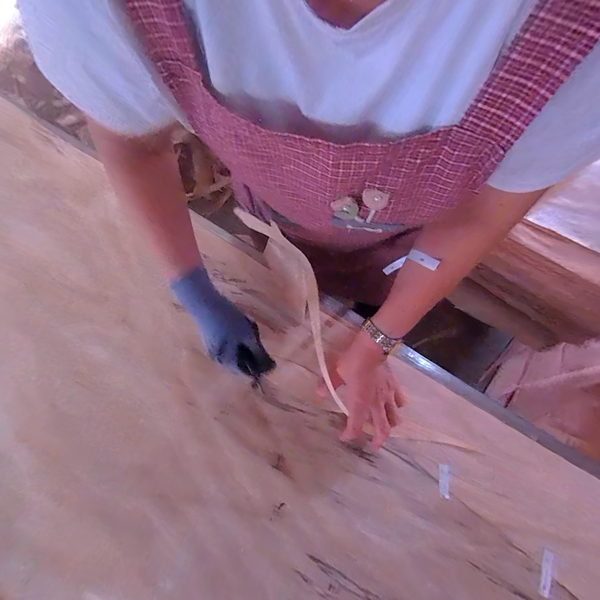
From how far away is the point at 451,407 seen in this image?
46.5 centimetres

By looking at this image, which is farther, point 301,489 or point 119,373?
point 119,373

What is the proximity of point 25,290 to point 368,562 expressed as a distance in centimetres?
71.1

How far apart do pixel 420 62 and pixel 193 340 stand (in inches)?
17.93

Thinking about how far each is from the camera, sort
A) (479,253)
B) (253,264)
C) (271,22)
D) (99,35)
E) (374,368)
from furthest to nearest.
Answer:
1. (253,264)
2. (374,368)
3. (479,253)
4. (99,35)
5. (271,22)

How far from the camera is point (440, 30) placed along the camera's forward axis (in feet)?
0.491

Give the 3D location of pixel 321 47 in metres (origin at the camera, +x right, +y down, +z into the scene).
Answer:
(0.013, -0.150, 0.174)

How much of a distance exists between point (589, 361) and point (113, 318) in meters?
1.554

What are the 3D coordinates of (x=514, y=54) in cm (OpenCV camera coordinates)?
(11.1, -12.7, 15.1)

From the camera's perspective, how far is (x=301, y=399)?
456 millimetres

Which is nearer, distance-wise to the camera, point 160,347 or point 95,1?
point 95,1

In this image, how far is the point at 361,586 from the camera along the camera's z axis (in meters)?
0.398

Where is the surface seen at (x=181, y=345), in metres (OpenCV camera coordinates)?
(-0.199, 0.076, 0.493)

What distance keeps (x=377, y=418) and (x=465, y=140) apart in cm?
35.2

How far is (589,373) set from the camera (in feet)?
3.463

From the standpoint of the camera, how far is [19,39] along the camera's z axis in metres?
1.770

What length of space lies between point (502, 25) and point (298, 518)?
1.782ft

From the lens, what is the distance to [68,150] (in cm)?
67.7

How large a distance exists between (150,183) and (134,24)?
0.722ft

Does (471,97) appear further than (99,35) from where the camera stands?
No

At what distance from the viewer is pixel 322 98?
0.649 feet

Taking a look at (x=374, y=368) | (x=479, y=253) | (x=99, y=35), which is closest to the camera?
(x=99, y=35)

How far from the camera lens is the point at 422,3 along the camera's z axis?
0.472 ft
